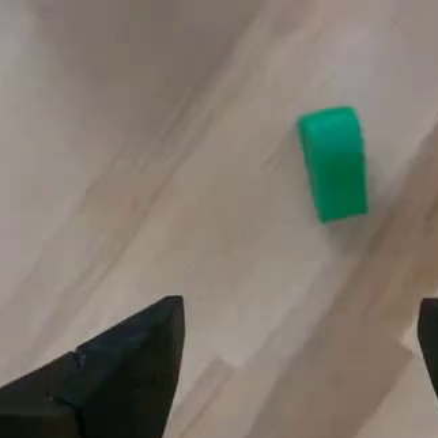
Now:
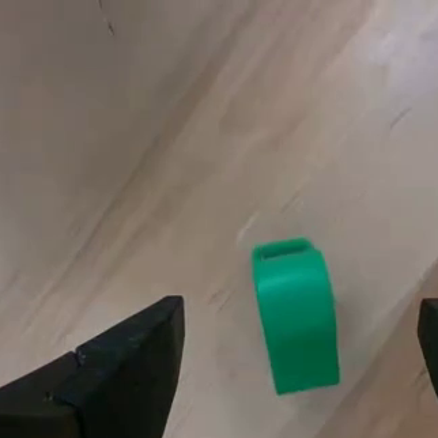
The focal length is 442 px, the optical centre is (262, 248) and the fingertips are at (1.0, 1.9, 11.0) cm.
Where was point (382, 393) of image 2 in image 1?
[399, 236]
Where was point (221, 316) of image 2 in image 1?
[274, 173]
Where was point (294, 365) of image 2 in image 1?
[332, 198]
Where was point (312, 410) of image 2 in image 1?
[342, 255]
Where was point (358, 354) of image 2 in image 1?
[381, 196]
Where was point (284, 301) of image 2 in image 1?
[327, 132]
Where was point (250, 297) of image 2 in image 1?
[298, 152]
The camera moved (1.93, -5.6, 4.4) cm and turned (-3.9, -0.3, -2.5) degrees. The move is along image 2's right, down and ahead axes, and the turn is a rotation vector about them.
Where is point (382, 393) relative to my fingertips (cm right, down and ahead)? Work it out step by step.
In image 1: (399, 236)
Lens distortion: small
With the camera's turn undone = (399, 236) rotated by (3.9, 0.3, 2.5) degrees = (403, 212)
Shift in y = 212 - 393 = -181 px
Pixels from centre = 212 - 248 = -36 px
Depth = (focal length * move down - pixels from centre * move ahead) / shift = (442 * (-5.6) - (-36) * 4.4) / (-181) = (-2475.2 - (-158.4)) / (-181) = -2316.8 / (-181) = 12.8 cm
Right of the camera = (x - centre x) * depth / focal length = (382 - 262) * 12.8 / 442 = 3.5 cm
Down from the camera = (y - centre y) * depth / focal length = (393 - 248) * 12.8 / 442 = 4.2 cm
Offset = (right, down, depth) - fingertips = (3.5, 4.2, 12.8) - (1.0, 1.9, 11.0) = (2.5, 2.3, 1.8) cm
Is that point where the fingertips would close? no
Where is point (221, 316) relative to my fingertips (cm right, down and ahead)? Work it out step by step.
In image 1: (274, 173)
Lens distortion: small
With the camera's turn undone = (274, 173) rotated by (3.9, 0.3, 2.5) degrees = (280, 142)
Shift in y = 142 - 316 = -174 px
Pixels from centre = 142 - 248 = -106 px
Depth = (focal length * move down - pixels from centre * move ahead) / shift = (442 * (-5.6) - (-106) * 4.4) / (-174) = (-2475.2 - (-466.4)) / (-174) = -2008.8 / (-174) = 11.5 cm
Right of the camera = (x - centre x) * depth / focal length = (221 - 262) * 11.5 / 442 = -1.1 cm
Down from the camera = (y - centre y) * depth / focal length = (316 - 248) * 11.5 / 442 = 1.8 cm
Offset = (right, down, depth) - fingertips = (-1.1, 1.8, 11.5) - (1.0, 1.9, 11.0) = (-2.1, -0.1, 0.5) cm
Is that point where the fingertips would close? maybe
